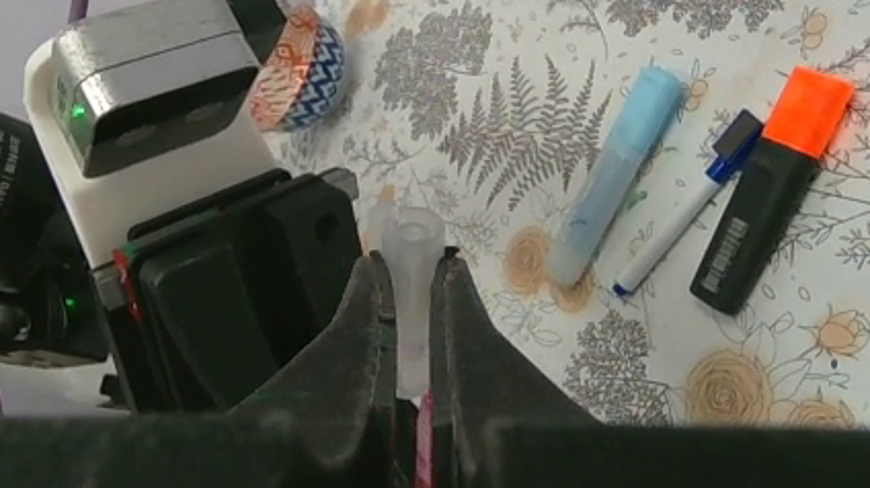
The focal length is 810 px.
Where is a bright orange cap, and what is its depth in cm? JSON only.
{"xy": [803, 124], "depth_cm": 32.0}
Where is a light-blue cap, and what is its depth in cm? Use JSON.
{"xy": [653, 103], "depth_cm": 38.8}
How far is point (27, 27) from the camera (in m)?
0.76
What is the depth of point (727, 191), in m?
0.36
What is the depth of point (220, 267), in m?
0.20
